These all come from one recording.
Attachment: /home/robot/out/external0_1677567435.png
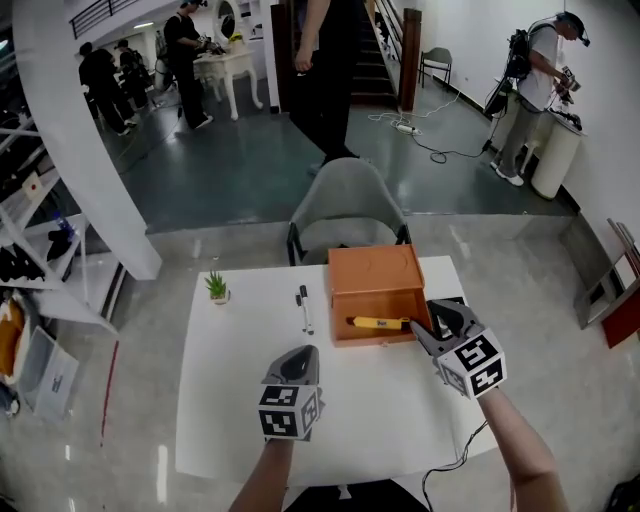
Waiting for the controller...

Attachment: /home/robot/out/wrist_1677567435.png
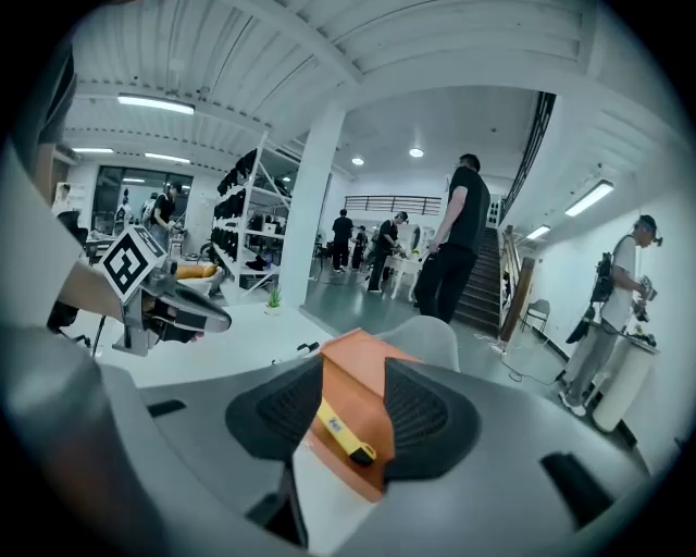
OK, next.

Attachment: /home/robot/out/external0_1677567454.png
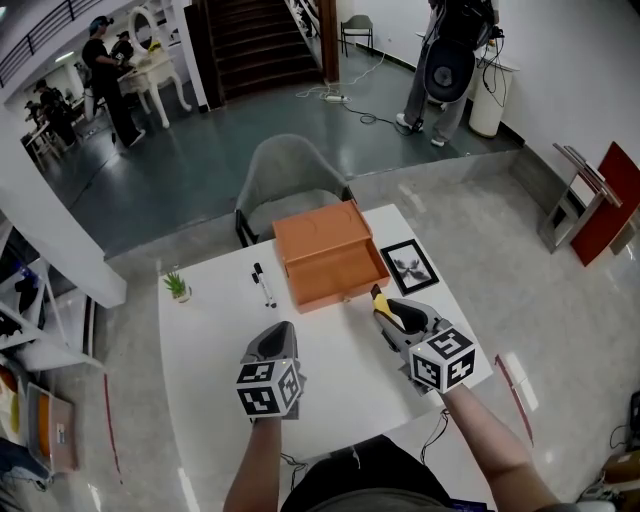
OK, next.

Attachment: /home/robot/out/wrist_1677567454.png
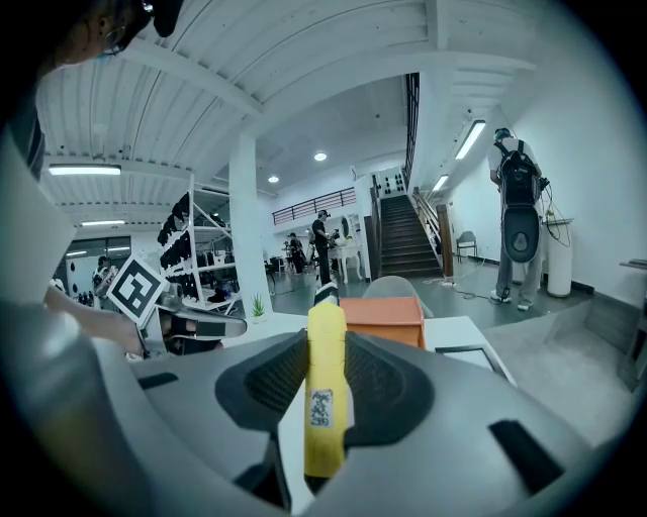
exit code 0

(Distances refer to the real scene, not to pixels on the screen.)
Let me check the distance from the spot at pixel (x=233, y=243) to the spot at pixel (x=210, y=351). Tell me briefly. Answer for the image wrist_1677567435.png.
Approximately 1.46m.

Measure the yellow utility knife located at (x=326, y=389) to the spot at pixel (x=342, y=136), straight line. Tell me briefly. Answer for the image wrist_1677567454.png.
Somewhere around 7.03m.

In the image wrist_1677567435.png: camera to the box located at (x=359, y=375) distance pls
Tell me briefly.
Approximately 0.27m.

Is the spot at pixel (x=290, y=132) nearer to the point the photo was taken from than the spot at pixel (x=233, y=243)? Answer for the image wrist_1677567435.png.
nope

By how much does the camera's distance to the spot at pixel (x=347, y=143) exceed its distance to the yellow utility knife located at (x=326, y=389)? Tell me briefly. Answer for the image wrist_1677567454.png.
5.38m farther.

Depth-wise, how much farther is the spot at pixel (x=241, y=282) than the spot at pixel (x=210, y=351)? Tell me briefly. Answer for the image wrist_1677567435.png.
Around 1.53m deeper.

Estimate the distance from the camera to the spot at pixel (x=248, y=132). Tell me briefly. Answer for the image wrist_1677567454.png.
Looks like 1.51m.

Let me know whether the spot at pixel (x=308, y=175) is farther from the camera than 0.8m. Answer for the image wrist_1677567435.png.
yep

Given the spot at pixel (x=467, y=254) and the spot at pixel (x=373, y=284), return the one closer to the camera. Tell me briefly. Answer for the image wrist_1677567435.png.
Closer: the spot at pixel (x=467, y=254)

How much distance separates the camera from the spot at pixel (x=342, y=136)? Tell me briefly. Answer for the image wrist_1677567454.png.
Close to 5.06m.

